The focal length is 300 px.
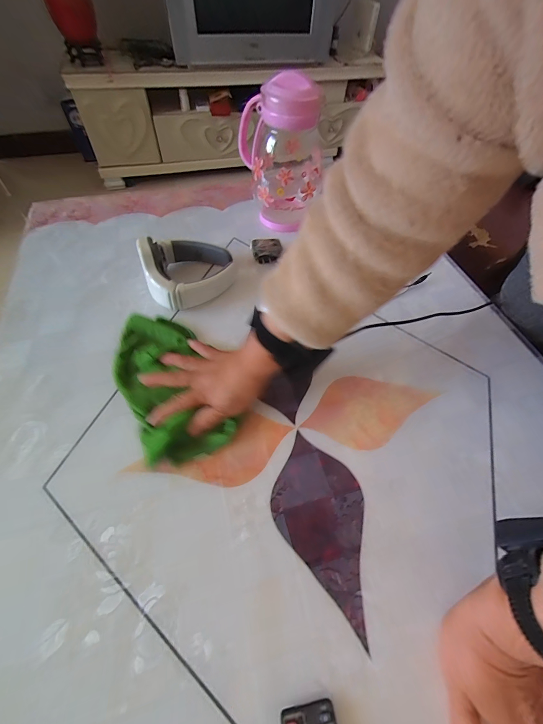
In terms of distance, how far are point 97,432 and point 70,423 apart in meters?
0.039

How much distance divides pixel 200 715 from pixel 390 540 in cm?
22.5

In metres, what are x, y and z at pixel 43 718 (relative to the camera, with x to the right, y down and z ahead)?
(-0.188, 0.294, 0.248)

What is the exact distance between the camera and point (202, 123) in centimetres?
136.8

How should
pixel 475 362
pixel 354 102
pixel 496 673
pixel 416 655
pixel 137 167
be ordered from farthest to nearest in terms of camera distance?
pixel 354 102 → pixel 137 167 → pixel 475 362 → pixel 416 655 → pixel 496 673

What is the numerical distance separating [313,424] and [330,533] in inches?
4.94

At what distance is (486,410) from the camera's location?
41.5 cm

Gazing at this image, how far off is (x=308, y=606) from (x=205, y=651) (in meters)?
0.101

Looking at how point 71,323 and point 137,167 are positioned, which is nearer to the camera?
point 71,323

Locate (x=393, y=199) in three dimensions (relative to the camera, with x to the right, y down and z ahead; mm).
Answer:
(86, -115, 213)

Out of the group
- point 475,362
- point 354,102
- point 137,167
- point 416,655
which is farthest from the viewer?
point 354,102

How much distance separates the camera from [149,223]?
2.008 ft

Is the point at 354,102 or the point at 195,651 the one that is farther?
the point at 354,102

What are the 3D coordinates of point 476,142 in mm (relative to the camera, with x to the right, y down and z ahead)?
(117, -126, 172)

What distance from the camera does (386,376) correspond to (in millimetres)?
447

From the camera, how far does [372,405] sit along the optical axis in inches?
16.43

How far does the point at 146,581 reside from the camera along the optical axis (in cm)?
29.7

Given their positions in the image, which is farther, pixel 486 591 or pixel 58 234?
pixel 58 234

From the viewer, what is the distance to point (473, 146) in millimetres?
173

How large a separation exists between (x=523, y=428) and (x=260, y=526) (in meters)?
0.372

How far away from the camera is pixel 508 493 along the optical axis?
1.176ft

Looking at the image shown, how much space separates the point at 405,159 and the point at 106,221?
0.621 meters

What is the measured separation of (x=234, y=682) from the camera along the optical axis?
26.1 centimetres
